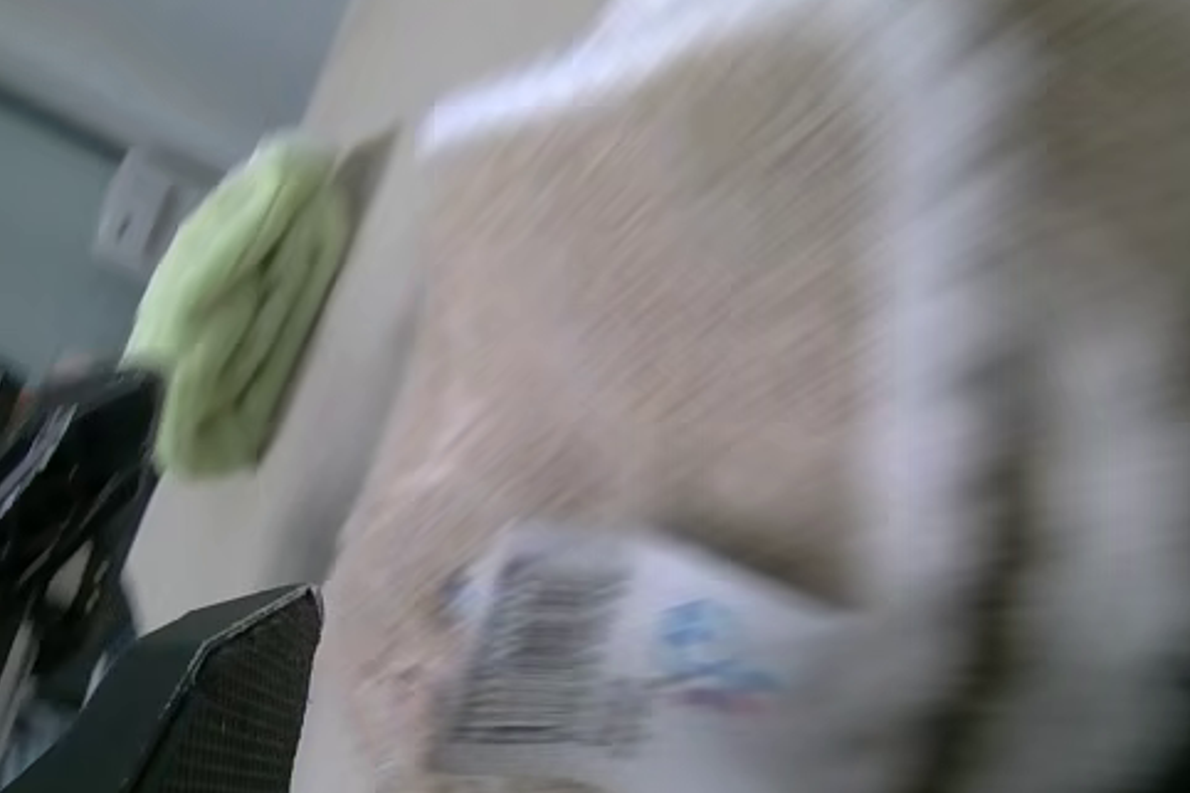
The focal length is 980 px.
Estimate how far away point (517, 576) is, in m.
0.111
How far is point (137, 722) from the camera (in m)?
0.067
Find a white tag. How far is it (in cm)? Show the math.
Pixel: (648, 670)
Opposite edges: (599, 783), (677, 543)
Size in the image = sqrt((677 - 599)^2 + (783 - 543)^2) = 252 px
Actual size: about 2.5 cm
Depth = focal length * actual size / size in the image = 980 * 2.5 / 252 = 9.7 cm
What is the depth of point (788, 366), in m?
0.089
